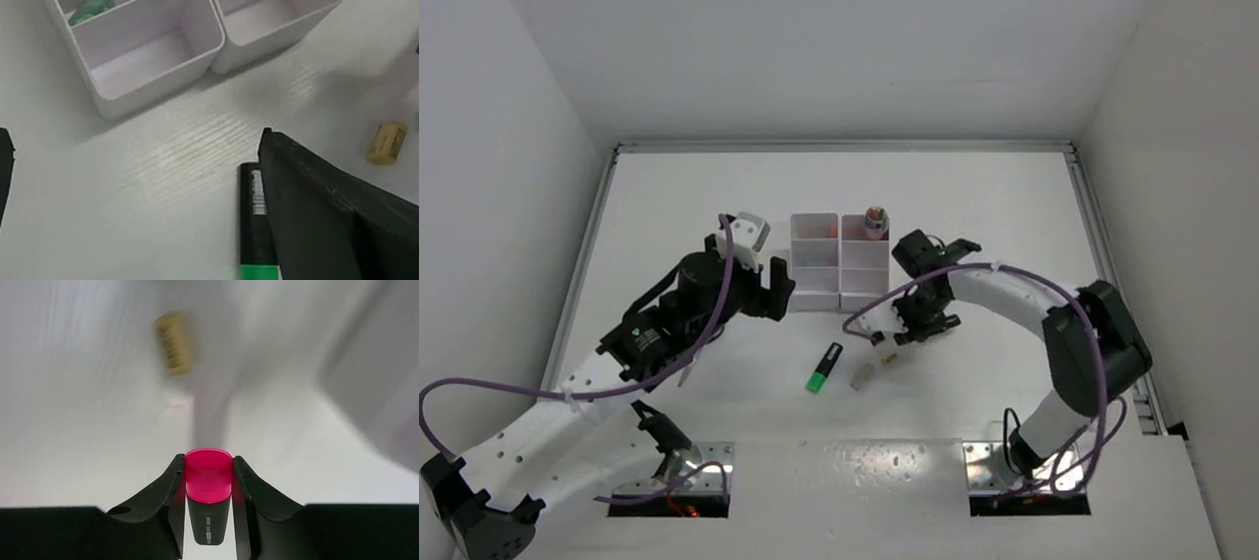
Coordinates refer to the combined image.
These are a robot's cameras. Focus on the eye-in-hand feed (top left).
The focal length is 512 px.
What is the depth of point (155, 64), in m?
0.406
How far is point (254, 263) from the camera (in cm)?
35.6
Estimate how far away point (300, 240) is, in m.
0.109
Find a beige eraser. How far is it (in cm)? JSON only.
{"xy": [386, 141], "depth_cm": 38.6}
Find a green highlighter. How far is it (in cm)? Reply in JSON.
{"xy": [255, 247], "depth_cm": 36.0}
